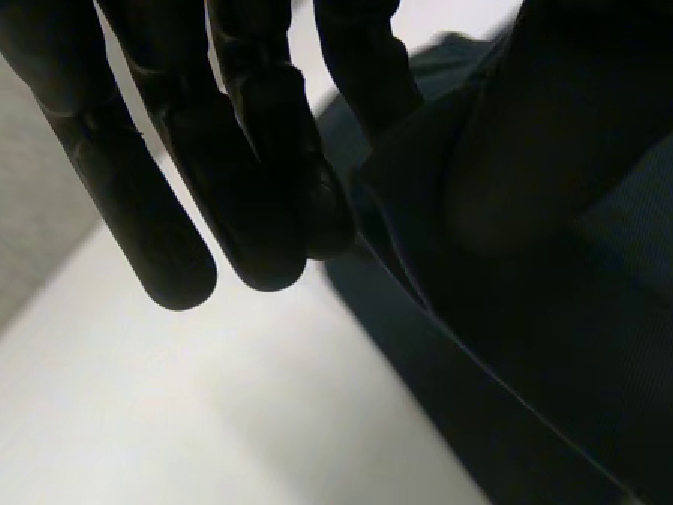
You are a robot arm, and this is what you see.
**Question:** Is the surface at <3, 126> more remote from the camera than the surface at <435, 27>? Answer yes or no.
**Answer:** yes

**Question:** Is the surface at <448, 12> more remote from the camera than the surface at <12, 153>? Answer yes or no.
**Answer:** no

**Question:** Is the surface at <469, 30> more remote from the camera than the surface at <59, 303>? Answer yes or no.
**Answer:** no

